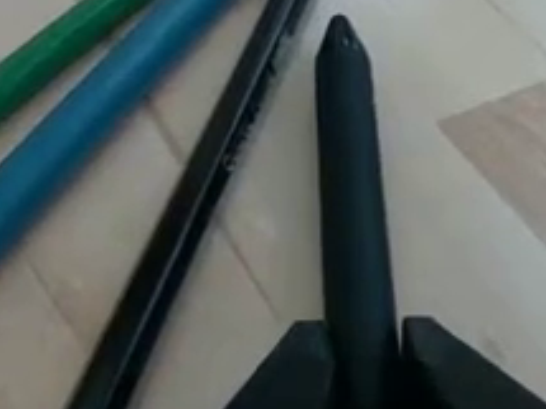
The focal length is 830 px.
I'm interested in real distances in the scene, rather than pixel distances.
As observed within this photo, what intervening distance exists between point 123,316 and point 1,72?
0.048m

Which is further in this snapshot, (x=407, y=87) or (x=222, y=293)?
(x=407, y=87)

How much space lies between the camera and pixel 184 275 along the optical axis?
0.112 metres

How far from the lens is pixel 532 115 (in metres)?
0.138

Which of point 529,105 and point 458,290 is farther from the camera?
point 529,105

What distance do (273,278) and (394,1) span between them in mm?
66

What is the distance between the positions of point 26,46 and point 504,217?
0.080m

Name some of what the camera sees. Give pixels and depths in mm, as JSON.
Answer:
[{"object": "teal-blue pen", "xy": [102, 133], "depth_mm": 126}, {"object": "black pen", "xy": [346, 270], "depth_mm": 109}]

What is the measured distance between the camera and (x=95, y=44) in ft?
0.459

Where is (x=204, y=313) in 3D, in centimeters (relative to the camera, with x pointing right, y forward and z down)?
(-0.9, 11.0, 1.5)

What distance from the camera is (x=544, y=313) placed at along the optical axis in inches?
4.49

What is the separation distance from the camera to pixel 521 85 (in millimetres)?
142

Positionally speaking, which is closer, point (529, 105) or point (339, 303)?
point (339, 303)

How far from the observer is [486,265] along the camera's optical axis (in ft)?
0.388

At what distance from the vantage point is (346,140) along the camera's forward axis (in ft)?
0.401

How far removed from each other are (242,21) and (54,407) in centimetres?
7.7

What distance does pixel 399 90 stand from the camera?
13.9cm

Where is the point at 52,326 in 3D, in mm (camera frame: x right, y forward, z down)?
(-29, 107, 16)
